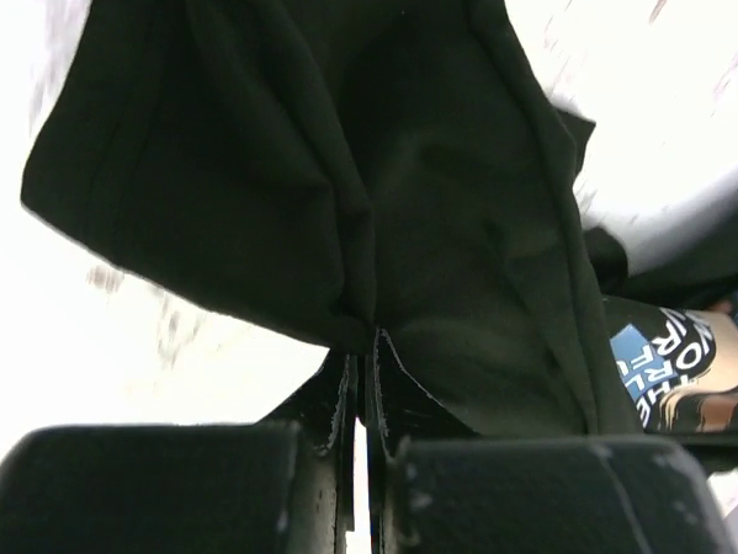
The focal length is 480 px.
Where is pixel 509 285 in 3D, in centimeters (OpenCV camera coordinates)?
(5.5, 0.3, 19.0)

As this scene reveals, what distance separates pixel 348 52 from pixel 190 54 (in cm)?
4.6

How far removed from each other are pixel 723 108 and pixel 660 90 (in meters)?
0.049

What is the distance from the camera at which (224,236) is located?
0.477 ft

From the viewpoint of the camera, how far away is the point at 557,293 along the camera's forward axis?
0.189 meters

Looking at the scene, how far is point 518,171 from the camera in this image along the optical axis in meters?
0.176

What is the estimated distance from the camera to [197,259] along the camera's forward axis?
0.145 metres

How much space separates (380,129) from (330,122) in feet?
0.082

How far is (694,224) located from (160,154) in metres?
0.271

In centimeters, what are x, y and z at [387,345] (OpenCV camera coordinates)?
(0.5, 1.9, 13.1)

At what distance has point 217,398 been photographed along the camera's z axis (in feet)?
0.621

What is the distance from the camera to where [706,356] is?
242mm

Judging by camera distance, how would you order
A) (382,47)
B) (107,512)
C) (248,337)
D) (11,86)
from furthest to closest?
(248,337) → (382,47) → (11,86) → (107,512)

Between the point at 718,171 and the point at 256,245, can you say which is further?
the point at 718,171

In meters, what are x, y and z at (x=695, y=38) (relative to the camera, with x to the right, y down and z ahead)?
(0.134, -0.098, 0.197)

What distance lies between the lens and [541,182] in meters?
0.178

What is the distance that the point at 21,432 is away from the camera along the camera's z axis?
16.2 centimetres

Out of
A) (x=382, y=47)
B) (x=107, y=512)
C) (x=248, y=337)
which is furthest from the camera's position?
(x=248, y=337)

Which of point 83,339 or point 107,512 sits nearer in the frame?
point 107,512

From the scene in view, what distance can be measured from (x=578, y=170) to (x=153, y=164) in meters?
0.167

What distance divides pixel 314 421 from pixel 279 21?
10.4cm

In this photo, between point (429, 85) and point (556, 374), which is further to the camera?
point (556, 374)

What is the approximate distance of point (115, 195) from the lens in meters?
0.133
